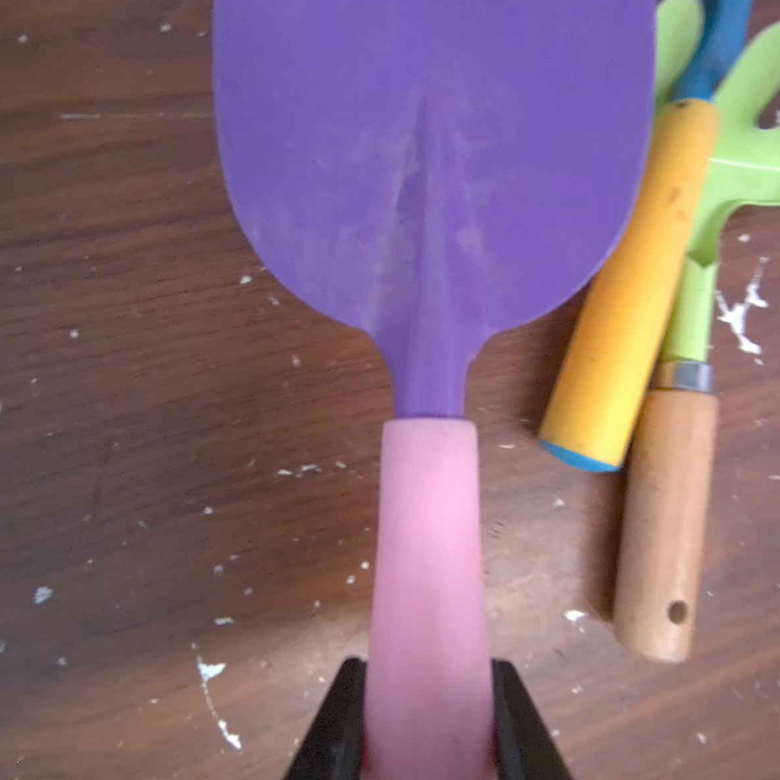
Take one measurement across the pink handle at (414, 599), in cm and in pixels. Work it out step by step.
Actual size ≈ 1.9 cm
Endpoints: (373, 599), (484, 599)
Size in pixels = 484 − 373 = 111 px
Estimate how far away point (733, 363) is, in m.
0.163
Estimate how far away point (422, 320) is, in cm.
8.9
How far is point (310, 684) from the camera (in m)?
0.145
